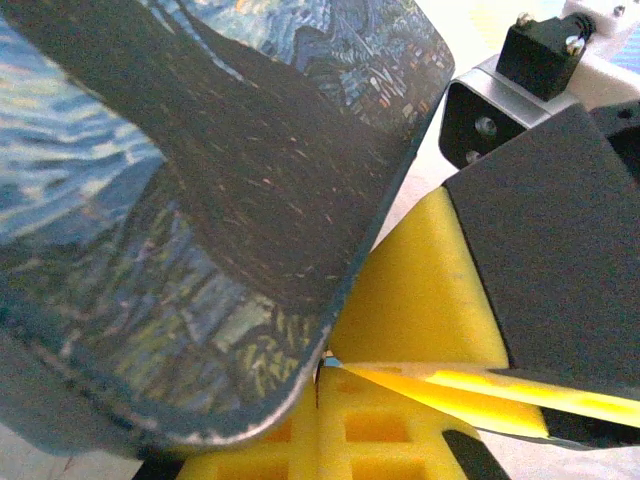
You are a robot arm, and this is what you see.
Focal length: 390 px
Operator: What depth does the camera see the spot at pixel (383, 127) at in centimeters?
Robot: about 9.5 cm
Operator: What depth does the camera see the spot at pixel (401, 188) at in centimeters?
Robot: about 23.8 cm
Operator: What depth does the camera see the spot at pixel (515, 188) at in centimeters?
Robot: about 6.9 cm
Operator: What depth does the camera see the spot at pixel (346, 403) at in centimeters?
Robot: about 7.3 cm
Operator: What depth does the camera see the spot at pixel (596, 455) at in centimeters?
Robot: about 25.0 cm
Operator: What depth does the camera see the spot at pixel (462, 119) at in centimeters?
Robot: about 14.9 cm
